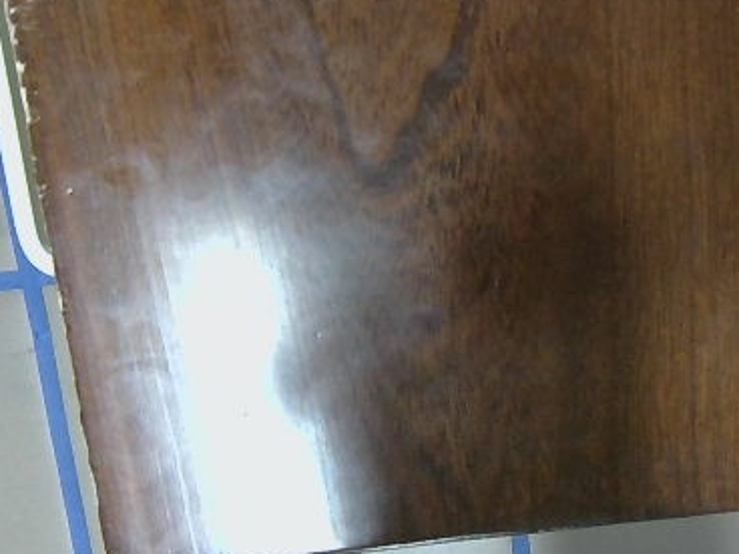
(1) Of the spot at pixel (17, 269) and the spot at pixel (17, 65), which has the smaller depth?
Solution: The spot at pixel (17, 65).
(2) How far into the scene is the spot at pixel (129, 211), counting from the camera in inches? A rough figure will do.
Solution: 11 in.
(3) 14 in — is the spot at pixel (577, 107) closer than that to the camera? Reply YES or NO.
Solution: YES.
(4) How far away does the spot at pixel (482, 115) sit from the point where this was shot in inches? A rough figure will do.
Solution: 11 in.
